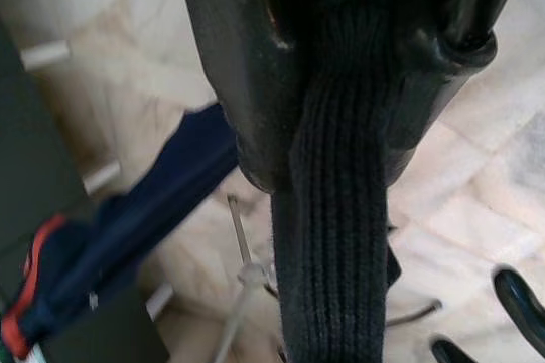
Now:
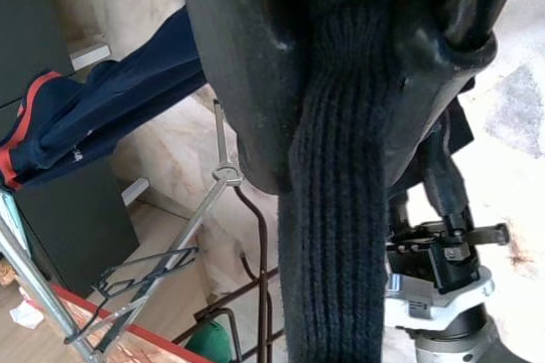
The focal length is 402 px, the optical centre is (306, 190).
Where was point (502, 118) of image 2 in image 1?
[529, 166]
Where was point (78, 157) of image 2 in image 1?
[92, 300]
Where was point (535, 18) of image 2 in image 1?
[540, 64]
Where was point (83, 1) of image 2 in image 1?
[90, 125]
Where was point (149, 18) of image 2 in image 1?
[155, 130]
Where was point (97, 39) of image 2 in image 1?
[107, 157]
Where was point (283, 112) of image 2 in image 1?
on the gripper
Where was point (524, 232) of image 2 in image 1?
out of view
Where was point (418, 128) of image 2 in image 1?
on the gripper
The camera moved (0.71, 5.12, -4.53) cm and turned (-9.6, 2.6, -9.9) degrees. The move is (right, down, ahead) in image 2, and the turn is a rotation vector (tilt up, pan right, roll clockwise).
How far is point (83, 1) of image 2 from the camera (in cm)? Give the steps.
In image 1: (90, 125)
Lens distortion: small
Corrected for the turn = (90, 125) rotated by (9.6, -2.6, 9.9) degrees = (76, 9)
Disparity in y = 9 - 1 = 8 px, too small to triangulate
Depth by eye: about 119.8 cm
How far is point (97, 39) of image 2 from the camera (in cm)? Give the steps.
In image 1: (107, 157)
Lens distortion: small
Corrected for the turn = (107, 157) rotated by (9.6, -2.6, 9.9) degrees = (91, 48)
Disparity in y = 48 - 39 = 9 px, too small to triangulate
Depth by eye: about 125.3 cm
